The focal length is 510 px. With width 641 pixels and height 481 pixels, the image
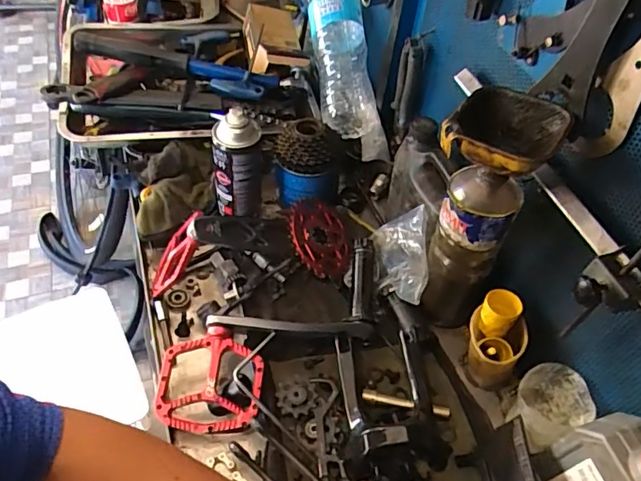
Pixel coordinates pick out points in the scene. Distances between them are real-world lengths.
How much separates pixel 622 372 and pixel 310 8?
711 mm

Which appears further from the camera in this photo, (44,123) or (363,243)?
(44,123)

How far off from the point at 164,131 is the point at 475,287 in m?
0.50

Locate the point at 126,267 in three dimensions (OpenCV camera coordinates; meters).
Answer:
(-0.646, 0.091, 1.698)

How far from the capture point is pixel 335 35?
0.86 meters

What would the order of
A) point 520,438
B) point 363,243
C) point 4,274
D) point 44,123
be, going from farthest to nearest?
point 44,123 > point 4,274 > point 363,243 > point 520,438

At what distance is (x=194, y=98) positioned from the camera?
802mm

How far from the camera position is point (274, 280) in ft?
2.30

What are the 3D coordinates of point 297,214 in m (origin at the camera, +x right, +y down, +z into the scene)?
(-0.033, -0.038, 0.744)

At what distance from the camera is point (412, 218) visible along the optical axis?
0.64 metres

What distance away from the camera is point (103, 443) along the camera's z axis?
35.6 centimetres

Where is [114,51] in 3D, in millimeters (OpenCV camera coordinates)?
(-310, -284, 769)

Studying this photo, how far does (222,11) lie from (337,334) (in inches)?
33.94

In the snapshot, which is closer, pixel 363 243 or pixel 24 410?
pixel 24 410

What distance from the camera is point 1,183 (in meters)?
1.96

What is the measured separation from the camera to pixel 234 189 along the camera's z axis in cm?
70.2

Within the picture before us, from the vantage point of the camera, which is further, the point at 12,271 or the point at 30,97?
the point at 30,97

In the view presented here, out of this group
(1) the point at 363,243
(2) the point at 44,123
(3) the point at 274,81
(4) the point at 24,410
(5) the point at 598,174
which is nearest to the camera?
(4) the point at 24,410

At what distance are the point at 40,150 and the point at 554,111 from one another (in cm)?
213.8

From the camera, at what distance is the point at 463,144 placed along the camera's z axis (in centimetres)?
44.7

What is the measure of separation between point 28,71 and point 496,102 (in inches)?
98.72

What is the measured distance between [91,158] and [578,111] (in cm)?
146.4

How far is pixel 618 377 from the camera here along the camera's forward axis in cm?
49.2
